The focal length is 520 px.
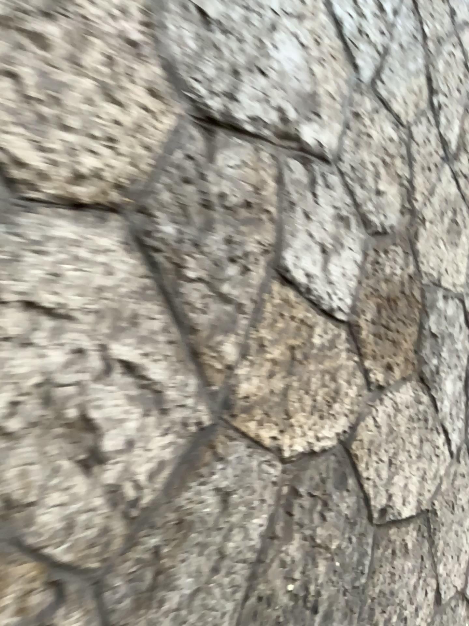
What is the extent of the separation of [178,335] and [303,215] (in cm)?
42

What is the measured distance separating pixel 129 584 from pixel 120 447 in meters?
0.21

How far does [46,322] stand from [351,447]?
0.85 m

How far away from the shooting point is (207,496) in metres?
0.89

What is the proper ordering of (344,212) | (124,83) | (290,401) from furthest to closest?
1. (344,212)
2. (290,401)
3. (124,83)

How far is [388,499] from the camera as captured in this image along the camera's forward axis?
4.58 ft

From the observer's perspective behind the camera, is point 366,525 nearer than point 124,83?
No

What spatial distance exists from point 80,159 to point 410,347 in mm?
1080

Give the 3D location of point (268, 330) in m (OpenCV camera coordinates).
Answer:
(0.07, 0.05, 1.02)

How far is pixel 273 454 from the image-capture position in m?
1.03

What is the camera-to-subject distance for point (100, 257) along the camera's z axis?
0.75 meters

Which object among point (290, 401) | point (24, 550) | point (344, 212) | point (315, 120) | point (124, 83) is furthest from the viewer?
point (344, 212)

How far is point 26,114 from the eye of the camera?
0.67 metres

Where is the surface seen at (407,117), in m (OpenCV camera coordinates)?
(0.49, -0.53, 1.48)

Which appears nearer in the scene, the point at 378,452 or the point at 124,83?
the point at 124,83

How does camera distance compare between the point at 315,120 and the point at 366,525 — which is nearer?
the point at 315,120

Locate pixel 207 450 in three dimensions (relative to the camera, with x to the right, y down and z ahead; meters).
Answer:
(-0.04, 0.24, 0.89)

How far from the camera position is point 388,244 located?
1.39m

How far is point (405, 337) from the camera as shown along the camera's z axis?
1.44 metres

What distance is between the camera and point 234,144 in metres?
0.95

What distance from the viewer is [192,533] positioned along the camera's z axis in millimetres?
873

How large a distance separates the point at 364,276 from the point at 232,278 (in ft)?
1.58

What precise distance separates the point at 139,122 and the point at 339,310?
64cm
